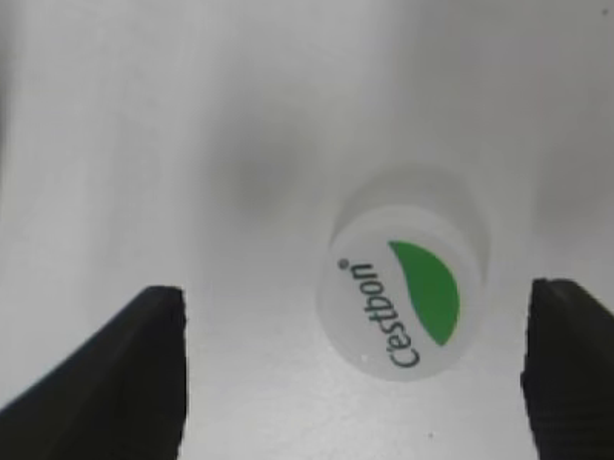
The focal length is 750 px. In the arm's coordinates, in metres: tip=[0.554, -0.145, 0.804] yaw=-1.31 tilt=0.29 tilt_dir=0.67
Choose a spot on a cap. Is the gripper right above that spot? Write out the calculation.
Cap: pixel (403, 286)
Spot straight below the gripper: (371, 289)
Gap right in the picture ≈ 0.006 m
Gap up in the picture ≈ 0.000 m
Picture right, in the arm's axes = (cos(yaw), sin(yaw)) = (cos(-1.31), sin(-1.31)) = (0.258, -0.966)
Picture up, in the arm's axes = (-sin(yaw), cos(yaw)) = (0.966, 0.258)
Move = gap right × picture right + gap up × picture up = 0.006 × (0.258, -0.966) + 0.000 × (0.966, 0.258) = (0.002, -0.006) m
New position = tip + move = (0.554, -0.145) + (0.002, -0.006) = (0.556, -0.151) m
Length of the move = √(0.002² + (-0.006)²) = 0.006 m
Lined up (within 0.02 m)? 0.006 < 0.02, so yes
